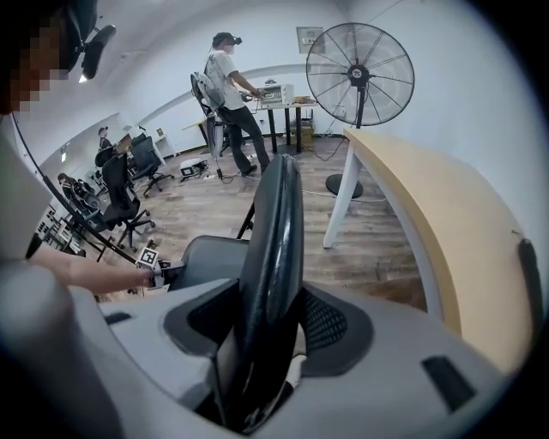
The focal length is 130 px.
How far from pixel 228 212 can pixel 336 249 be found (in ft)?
3.41

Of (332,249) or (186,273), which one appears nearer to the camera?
(186,273)

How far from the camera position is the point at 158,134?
2684 millimetres

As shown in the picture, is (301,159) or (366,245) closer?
(366,245)

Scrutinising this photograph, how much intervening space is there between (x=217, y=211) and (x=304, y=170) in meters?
1.20

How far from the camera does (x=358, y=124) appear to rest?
0.79 m

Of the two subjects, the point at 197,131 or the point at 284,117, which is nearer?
the point at 284,117

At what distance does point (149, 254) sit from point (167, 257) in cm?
81.6

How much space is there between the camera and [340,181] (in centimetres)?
131.0

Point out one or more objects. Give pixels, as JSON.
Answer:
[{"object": "light wooden table", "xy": [429, 224]}, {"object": "person", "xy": [230, 78]}, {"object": "standing fan", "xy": [360, 75]}, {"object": "backrest", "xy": [274, 224]}]

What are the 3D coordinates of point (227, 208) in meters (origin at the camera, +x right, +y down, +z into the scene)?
(-0.400, -0.111, 1.323)

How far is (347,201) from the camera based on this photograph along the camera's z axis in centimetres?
54.3

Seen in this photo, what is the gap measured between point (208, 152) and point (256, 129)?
2084 millimetres

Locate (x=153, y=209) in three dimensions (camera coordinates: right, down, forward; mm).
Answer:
(-1713, -149, 1597)

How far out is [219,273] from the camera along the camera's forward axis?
0.46m

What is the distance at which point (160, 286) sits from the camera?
1.287 ft

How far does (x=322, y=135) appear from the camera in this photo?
2.40 m

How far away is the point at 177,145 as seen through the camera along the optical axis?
3.04m
